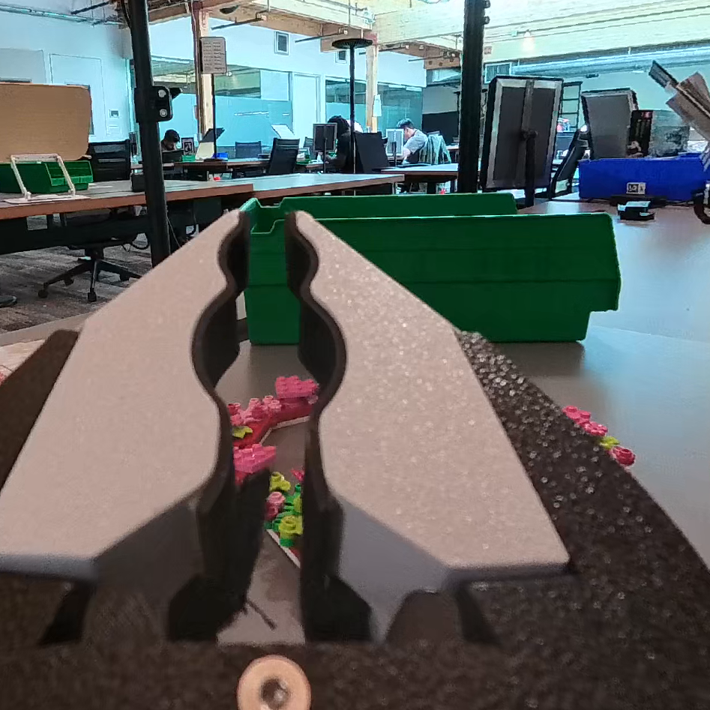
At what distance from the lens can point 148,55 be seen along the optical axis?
1.865 ft

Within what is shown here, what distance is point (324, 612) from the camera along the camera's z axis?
22.2 centimetres

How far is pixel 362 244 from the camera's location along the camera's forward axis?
454mm

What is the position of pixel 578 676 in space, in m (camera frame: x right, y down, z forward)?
(0.019, 0.028, 0.063)

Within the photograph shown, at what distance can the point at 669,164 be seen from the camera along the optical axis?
1.611m

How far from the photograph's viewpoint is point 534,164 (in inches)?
70.14

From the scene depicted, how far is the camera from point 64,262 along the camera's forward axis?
4.585 meters

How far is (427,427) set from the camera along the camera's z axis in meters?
0.083

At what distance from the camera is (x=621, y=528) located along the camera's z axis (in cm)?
7.6

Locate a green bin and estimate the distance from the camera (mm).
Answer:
[444,274], 469 mm
